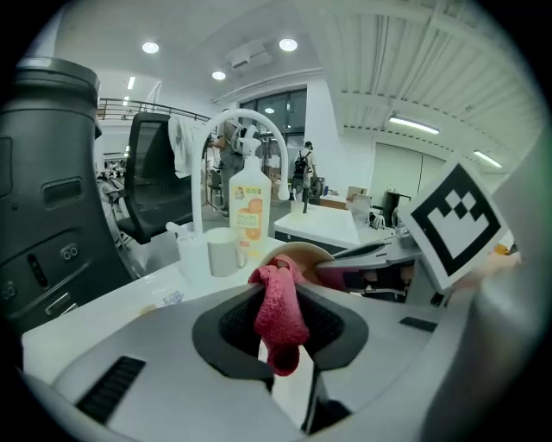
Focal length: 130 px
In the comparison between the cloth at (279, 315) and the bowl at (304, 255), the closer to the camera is the cloth.
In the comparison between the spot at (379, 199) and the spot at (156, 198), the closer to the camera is the spot at (156, 198).
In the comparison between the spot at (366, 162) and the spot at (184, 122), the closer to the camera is the spot at (184, 122).
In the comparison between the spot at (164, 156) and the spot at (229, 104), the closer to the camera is the spot at (164, 156).
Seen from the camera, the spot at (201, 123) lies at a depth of 55.6 centimetres.
